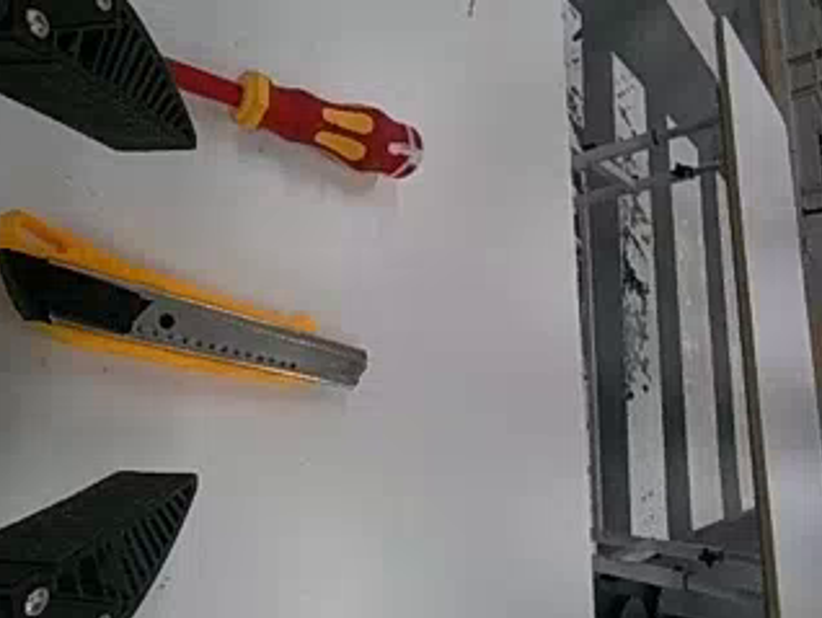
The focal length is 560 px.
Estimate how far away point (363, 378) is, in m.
0.287
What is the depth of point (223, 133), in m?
0.244
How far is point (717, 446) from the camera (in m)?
3.174
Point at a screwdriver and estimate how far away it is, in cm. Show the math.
Pixel: (352, 133)
Endpoints: (286, 138), (301, 91)
Size in pixels = √((301 − 286)² + (138 − 91)²) = 49 px
Physical size ≈ 2.1 cm
Distance from the camera = focal length × physical size / size in pixels = 560 × 2.1 / 49 = 24.0 cm
